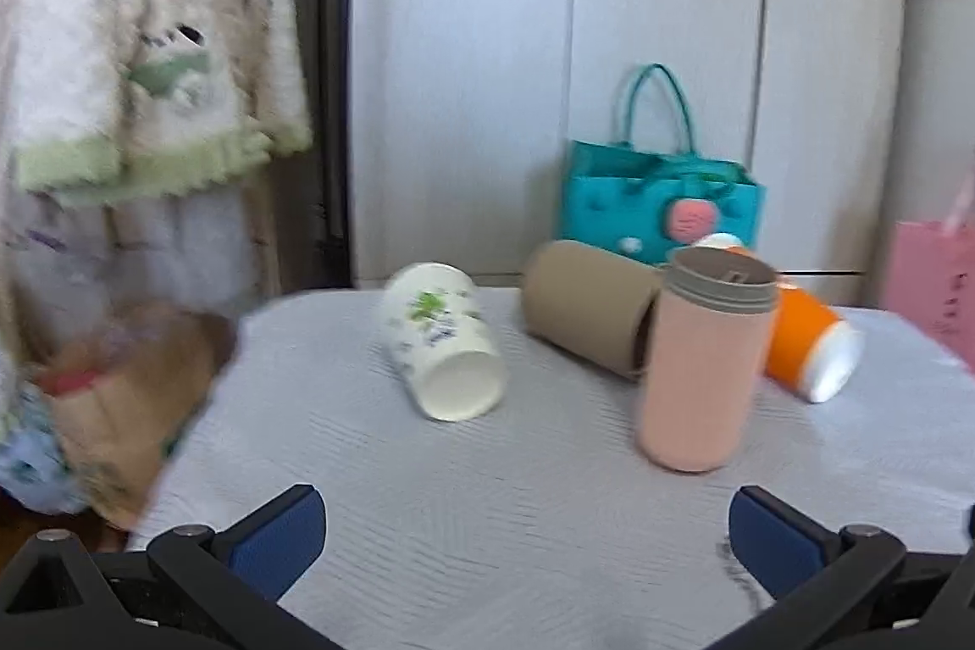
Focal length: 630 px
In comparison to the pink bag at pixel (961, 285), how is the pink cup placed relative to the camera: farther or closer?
Closer.
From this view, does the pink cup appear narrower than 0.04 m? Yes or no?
No.
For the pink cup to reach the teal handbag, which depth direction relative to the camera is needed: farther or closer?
Farther.
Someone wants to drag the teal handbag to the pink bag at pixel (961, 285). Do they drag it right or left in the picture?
Right.
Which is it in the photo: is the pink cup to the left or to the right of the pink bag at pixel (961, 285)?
Left.
